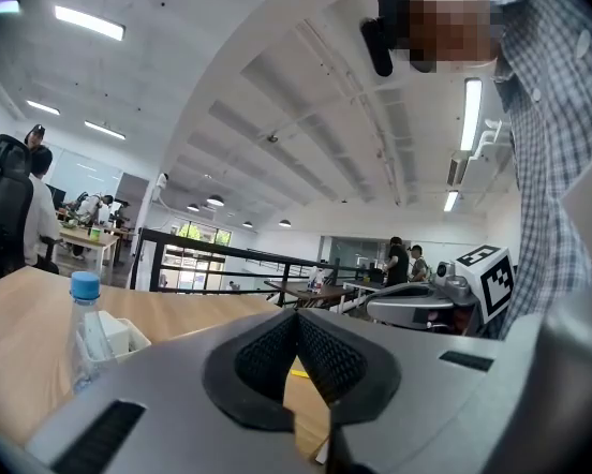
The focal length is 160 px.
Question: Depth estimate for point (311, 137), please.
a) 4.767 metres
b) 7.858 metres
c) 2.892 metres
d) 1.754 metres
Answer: c

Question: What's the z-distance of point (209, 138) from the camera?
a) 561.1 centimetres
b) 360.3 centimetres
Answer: b

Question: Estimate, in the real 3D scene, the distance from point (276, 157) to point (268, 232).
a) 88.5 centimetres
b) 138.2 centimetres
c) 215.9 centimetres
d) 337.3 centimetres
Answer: d

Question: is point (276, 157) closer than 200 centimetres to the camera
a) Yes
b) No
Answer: b

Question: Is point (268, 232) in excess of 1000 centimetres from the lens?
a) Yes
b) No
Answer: b

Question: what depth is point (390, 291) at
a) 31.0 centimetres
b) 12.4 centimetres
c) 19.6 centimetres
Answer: c

